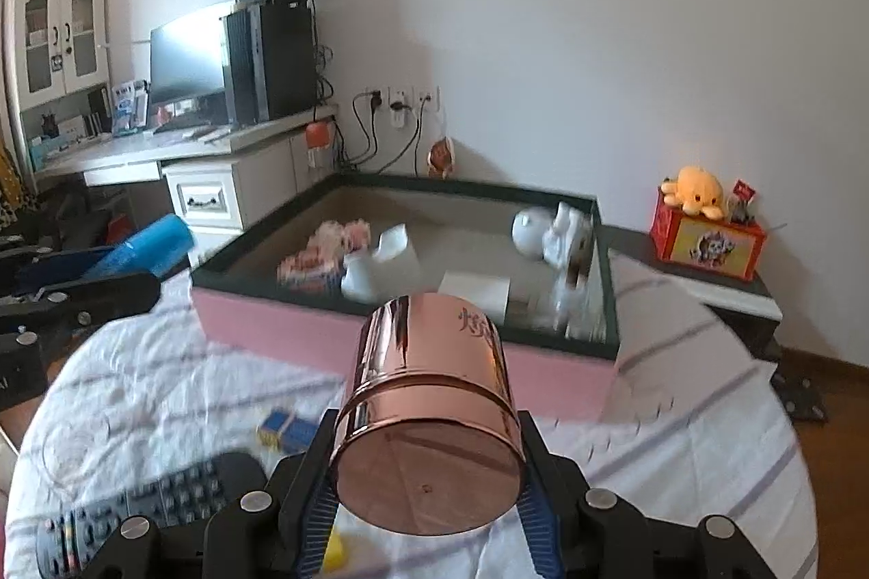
What horizontal direction, left or right, takes the copper canister to the remote control in this picture?
=> left
Taking the copper canister as the reference, is the remote control farther or closer from the camera's point of view?
=> farther
Hey, quick question: would the copper canister be narrow enough for the gripper if the fingers open to 2cm? Return a boolean.
=> False
